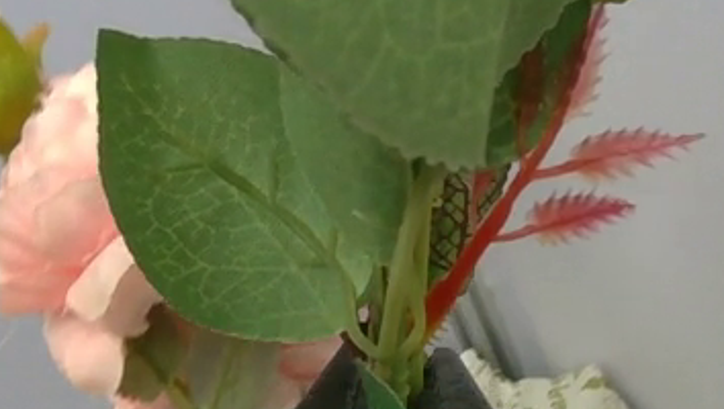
(1) i need the depth for the point at (393, 219)
Measure in inches.
Solution: 4.3 inches
(2) In this picture, how far from the camera is the point at (612, 97)? Measure in inches.
Solution: 18.7 inches
(3) does the point at (223, 264) sit closer to the lens than the point at (99, 303) does
Solution: Yes
(4) Work out how far the point at (142, 362) is from the camera's viewpoint. Measure in inches.
Solution: 6.6 inches
(5) In this picture, how far from the camera is the point at (342, 281)? Measure in inches.
Solution: 4.7 inches
(6) What distance is there between the point at (612, 97) and the point at (393, 219)? Measure in inches.
Solution: 15.5 inches
